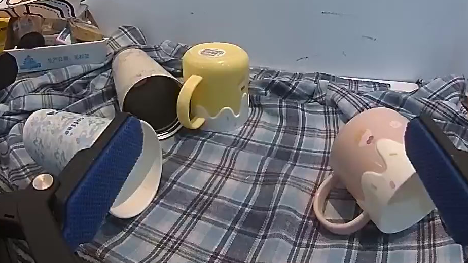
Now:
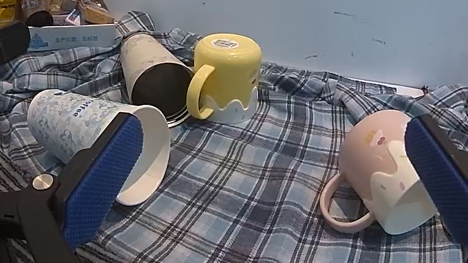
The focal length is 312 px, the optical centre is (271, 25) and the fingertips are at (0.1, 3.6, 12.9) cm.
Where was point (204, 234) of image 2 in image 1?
[200, 243]
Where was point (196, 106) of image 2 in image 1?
[187, 117]
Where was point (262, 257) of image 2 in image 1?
[257, 262]
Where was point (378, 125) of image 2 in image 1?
[367, 124]
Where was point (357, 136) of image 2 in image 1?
[346, 136]
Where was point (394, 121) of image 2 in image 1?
[384, 119]
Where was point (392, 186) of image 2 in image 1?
[383, 185]
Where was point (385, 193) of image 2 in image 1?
[377, 193]
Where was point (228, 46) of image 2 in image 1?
[214, 54]
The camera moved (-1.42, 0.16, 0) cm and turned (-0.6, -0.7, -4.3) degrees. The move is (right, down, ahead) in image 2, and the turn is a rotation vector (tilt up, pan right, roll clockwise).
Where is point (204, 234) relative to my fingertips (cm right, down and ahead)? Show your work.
Same point in image 1: (200, 243)
Lens distortion: too large to triangulate
Depth ≈ 19.6 cm
Right of the camera ≈ -5.1 cm
Down from the camera ≈ 16.1 cm
From the fingertips = (right, down, depth) - fingertips = (-5.1, 16.1, 19.6) - (0.1, 3.6, 12.9) = (-5.2, 12.5, 6.7) cm
Would the fingertips close on that exact spot? no
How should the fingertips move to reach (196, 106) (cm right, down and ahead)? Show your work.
Same point in image 1: (187, 117)
Lens distortion: too large to triangulate
Depth ≈ 32.3 cm
Right of the camera ≈ -8.1 cm
Down from the camera ≈ 8.8 cm
From the fingertips = (right, down, depth) - fingertips = (-8.1, 8.8, 32.3) - (0.1, 3.6, 12.9) = (-8.2, 5.2, 19.4) cm
Would the fingertips close on that exact spot? no
